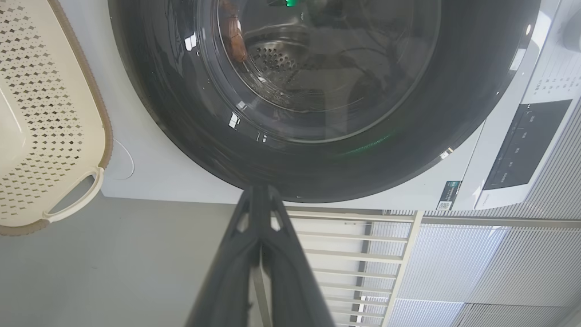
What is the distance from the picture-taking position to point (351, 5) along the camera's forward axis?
0.333 meters

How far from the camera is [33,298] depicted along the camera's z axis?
16.07 inches

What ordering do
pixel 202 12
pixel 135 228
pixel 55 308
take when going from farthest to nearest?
1. pixel 135 228
2. pixel 55 308
3. pixel 202 12

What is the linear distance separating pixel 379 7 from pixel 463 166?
25.3cm

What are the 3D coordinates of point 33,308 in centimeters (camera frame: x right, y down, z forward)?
(-40.5, 23.1, 40.9)

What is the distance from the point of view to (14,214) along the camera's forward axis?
0.304m

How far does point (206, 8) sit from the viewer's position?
0.336 meters

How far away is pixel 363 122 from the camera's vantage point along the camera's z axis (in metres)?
0.387

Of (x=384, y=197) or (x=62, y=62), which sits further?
(x=384, y=197)

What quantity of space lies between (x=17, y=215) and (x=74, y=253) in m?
0.226

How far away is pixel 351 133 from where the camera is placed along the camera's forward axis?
39.1 centimetres

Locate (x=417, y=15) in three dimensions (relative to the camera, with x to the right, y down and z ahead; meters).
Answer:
(0.147, -0.172, 0.320)

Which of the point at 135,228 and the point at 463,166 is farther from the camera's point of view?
the point at 135,228

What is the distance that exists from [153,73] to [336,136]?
0.257 m

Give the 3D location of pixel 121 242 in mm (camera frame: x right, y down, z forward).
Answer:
(-386, 182, 617)

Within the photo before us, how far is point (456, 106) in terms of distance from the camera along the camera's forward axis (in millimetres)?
338

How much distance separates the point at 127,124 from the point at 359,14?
379 millimetres

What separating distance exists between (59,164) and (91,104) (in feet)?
0.333

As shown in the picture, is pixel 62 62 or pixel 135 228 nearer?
pixel 62 62

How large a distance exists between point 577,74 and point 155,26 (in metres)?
0.497

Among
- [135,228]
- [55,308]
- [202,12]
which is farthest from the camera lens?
[135,228]

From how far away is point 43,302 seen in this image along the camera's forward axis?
427 mm

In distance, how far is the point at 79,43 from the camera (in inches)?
13.38
